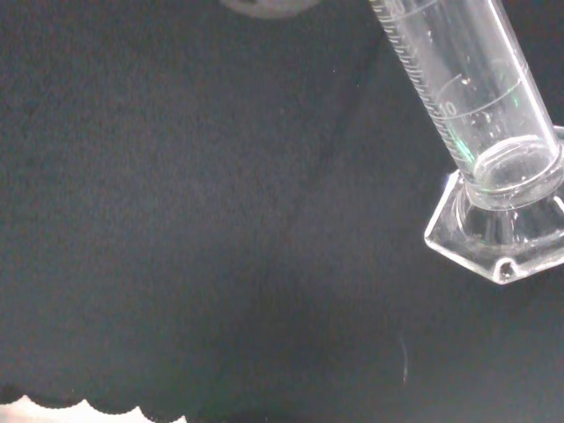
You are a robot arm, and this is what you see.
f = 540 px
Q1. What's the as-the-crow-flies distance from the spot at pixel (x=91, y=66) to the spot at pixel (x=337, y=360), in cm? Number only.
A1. 27.2

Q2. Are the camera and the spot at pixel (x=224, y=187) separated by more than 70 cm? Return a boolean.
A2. false

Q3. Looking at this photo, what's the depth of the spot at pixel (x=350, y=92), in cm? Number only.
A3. 31.8

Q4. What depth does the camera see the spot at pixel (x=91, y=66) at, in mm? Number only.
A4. 274

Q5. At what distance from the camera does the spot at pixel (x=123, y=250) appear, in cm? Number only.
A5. 32.5

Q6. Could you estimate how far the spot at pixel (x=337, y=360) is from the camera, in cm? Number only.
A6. 41.4

